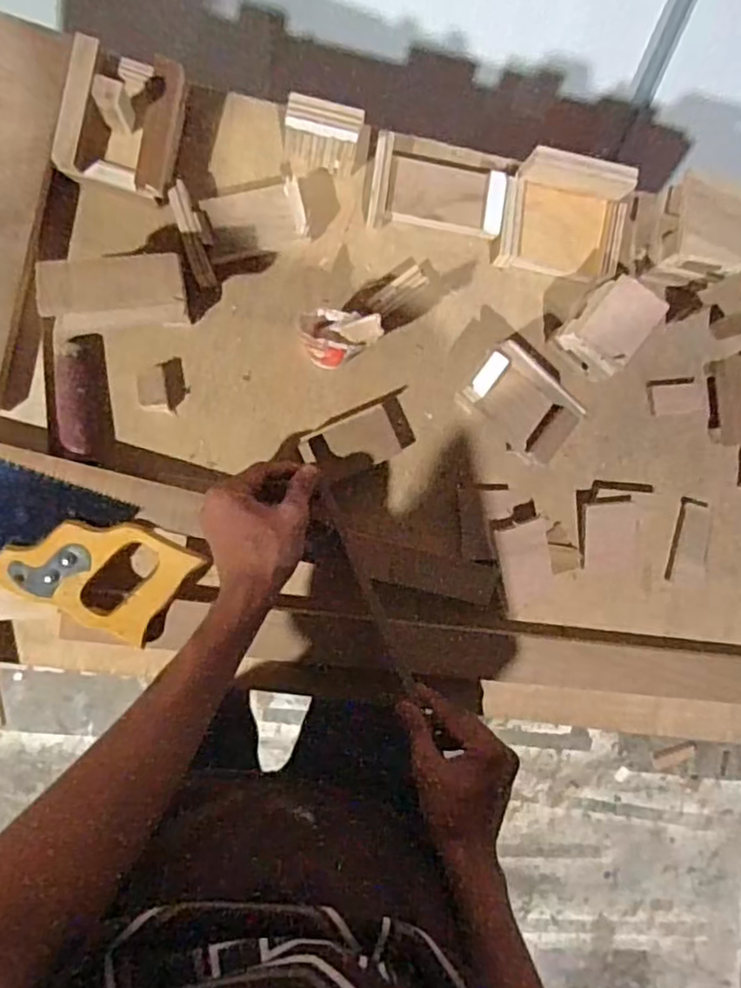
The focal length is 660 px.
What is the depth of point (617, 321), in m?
0.576
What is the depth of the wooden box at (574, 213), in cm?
61.3
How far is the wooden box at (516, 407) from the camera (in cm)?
60.6
